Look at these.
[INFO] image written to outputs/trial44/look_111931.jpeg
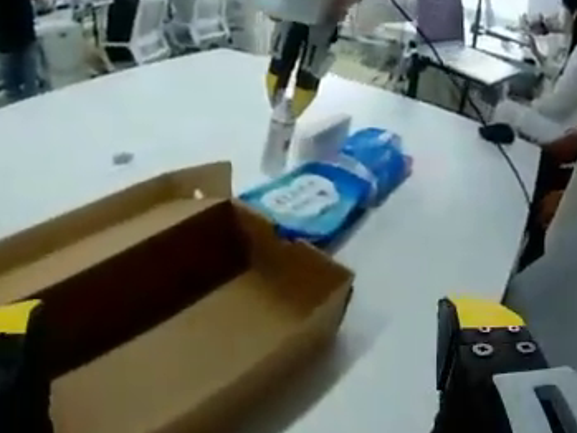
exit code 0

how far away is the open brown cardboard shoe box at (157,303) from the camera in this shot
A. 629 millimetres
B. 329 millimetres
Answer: B
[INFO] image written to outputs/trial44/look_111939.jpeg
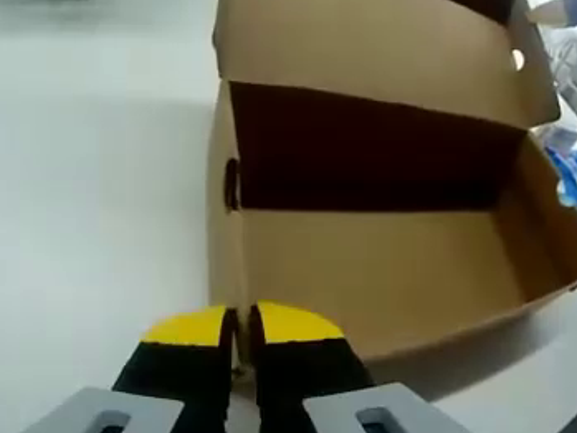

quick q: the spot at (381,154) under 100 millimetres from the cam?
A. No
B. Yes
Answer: A
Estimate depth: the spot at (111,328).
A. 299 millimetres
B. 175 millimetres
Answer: B
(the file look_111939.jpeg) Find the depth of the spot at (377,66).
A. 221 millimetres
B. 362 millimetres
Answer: A
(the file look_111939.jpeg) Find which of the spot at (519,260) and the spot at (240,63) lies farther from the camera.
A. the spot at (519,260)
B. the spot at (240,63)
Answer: A
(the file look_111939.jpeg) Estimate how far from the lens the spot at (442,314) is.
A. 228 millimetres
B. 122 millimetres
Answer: A
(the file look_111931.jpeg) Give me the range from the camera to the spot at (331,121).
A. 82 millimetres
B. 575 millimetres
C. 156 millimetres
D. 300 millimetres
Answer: B
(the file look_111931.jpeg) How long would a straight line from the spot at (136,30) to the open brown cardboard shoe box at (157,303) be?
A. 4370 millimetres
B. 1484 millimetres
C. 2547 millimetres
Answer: C
